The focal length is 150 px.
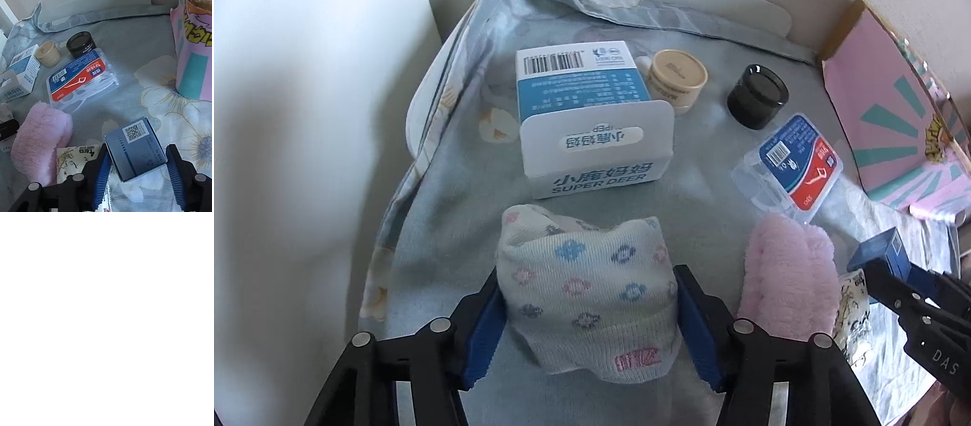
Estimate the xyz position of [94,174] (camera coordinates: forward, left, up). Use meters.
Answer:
(0.084, 0.008, -0.040)

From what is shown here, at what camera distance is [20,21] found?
9.68 inches

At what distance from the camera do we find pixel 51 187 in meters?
0.08

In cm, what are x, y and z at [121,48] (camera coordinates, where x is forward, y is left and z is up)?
(18.6, -1.7, 7.4)

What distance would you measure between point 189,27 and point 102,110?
4.38 inches

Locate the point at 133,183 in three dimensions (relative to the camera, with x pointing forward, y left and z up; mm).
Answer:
(115, -20, -65)

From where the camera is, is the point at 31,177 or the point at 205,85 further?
the point at 31,177

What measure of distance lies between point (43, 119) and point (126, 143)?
94mm

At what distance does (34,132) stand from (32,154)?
0.02m

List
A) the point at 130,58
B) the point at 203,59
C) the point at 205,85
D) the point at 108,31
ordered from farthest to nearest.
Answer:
the point at 108,31 > the point at 130,58 > the point at 205,85 > the point at 203,59

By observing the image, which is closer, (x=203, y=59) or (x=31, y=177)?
(x=203, y=59)

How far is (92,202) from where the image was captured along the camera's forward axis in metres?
0.07

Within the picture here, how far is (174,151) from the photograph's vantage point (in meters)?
0.09

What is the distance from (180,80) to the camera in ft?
0.37

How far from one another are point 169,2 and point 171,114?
181 millimetres

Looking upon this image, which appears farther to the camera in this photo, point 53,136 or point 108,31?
point 108,31

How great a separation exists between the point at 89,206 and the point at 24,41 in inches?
12.20

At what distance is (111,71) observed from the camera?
6.29 inches

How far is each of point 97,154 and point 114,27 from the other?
18.2 cm

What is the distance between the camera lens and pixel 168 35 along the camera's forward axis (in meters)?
0.17

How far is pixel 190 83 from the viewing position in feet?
0.35

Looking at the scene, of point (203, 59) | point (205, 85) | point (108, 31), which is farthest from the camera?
point (108, 31)

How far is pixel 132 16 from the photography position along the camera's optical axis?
0.21 meters
